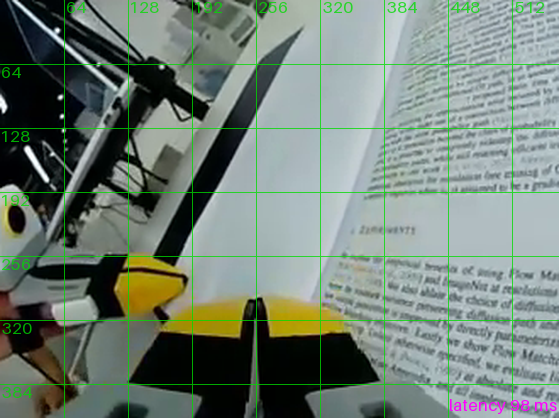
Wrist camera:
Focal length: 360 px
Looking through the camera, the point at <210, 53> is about 350 centimeters away.
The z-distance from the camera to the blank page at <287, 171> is 20 centimeters.
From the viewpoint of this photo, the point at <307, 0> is 42 centimeters away.
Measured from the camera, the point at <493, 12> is 11 centimeters away.
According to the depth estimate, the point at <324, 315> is 11 centimeters from the camera.
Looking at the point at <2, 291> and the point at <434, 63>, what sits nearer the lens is the point at <434, 63>.
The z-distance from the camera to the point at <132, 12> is 375 centimeters.
